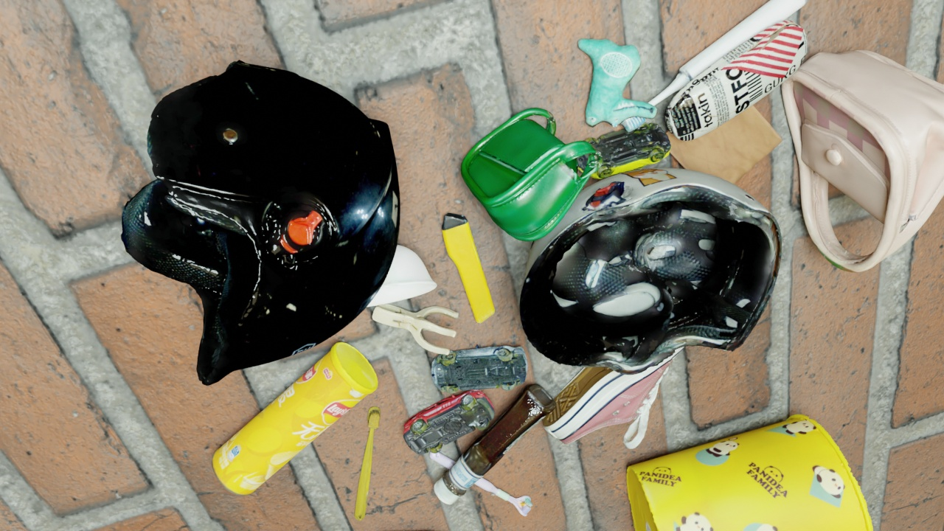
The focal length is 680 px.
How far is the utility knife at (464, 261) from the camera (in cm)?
78.7
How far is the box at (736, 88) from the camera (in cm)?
70.4
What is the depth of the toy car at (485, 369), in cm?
84.4
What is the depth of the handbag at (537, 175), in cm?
68.2
